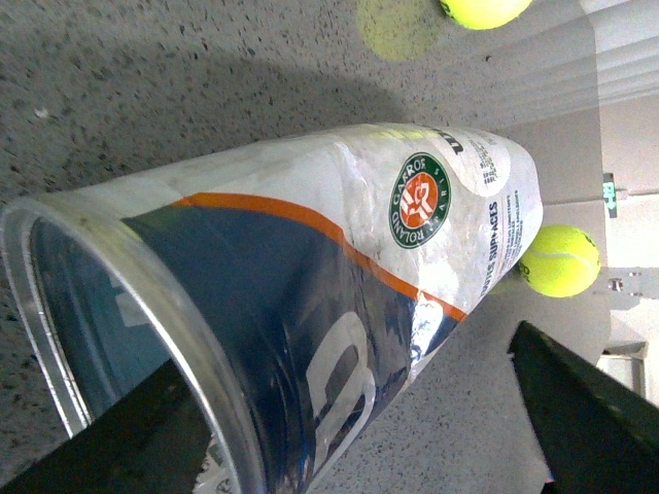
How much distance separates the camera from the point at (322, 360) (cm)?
It's roughly 8.3 centimeters from the lens.
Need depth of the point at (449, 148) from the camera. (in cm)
Looks like 14.8 centimeters.
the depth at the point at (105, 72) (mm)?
It's about 109 millimeters away.
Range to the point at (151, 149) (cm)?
Roughly 11.8 centimeters.
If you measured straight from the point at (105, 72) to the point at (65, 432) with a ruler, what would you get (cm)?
About 9.3 centimeters apart.
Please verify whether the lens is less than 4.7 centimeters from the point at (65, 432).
No.
